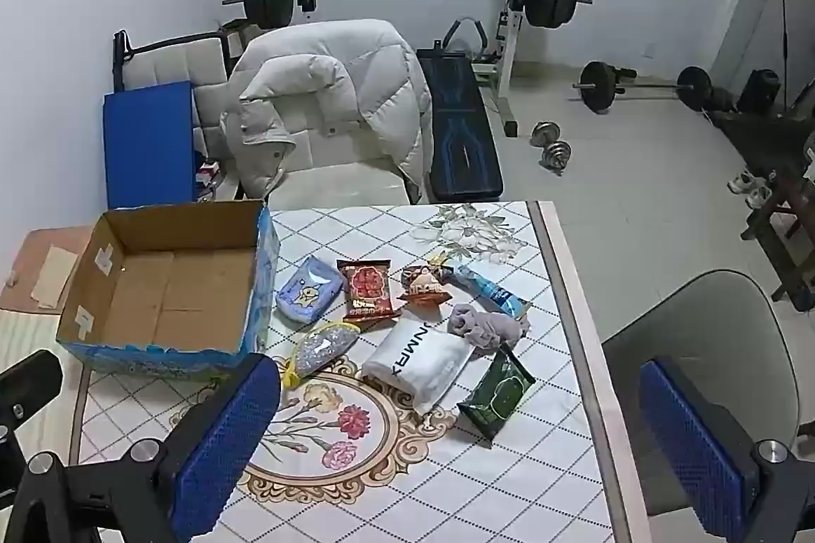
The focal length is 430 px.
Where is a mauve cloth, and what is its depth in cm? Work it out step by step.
Location: (485, 326)
Endpoints: (447, 323), (519, 340)
Size in the image = √((519 − 447)² + (340 − 323)²) = 74 px
Actual size ≈ 11.3 cm
Distance from the camera = focal length × actual size / size in the image = 430 × 11.3 / 74 = 65.7 cm
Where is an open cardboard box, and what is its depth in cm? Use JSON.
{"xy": [174, 290], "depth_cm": 63.1}
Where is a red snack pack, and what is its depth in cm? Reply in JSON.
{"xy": [367, 290], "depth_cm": 67.0}
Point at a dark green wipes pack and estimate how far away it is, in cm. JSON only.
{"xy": [496, 392], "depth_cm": 55.0}
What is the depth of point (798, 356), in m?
1.456
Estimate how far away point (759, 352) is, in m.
0.552
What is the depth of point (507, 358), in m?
0.597
